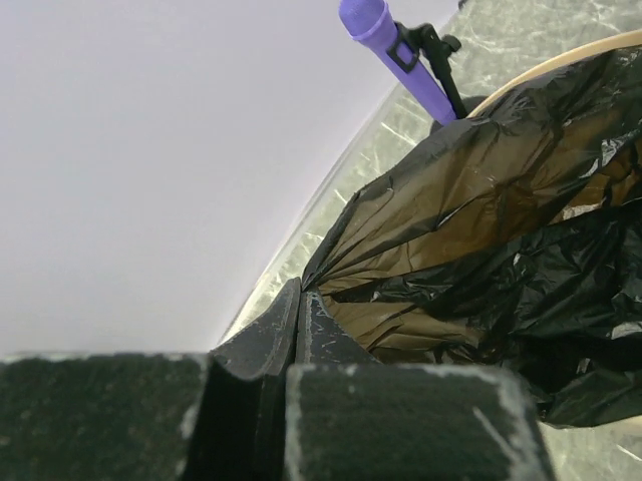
Question: Which of the spot at pixel (605, 205) and the spot at pixel (250, 328) is the camera farther from?
Answer: the spot at pixel (605, 205)

Question: Which of the spot at pixel (387, 55) and the spot at pixel (352, 359) is the camera farther from?
Answer: the spot at pixel (387, 55)

Question: Which of the spot at pixel (214, 160) and the spot at pixel (16, 107) is the camera farther from?
Answer: the spot at pixel (214, 160)

Question: How distant is the spot at pixel (16, 107) from the spot at pixel (352, 359)? (in meters)
Answer: 0.503 m

Question: Looking at this photo, what's the depth of the spot at pixel (220, 167)? (in meters)
Answer: 0.591 m

Question: Next, the distance between the spot at pixel (605, 205) and the spot at pixel (220, 167). (in meters)
Answer: 0.499 m

Question: Estimate the real-world distance between the spot at pixel (387, 55) and the spot at pixel (250, 328). (in meters)
Answer: 0.432 m

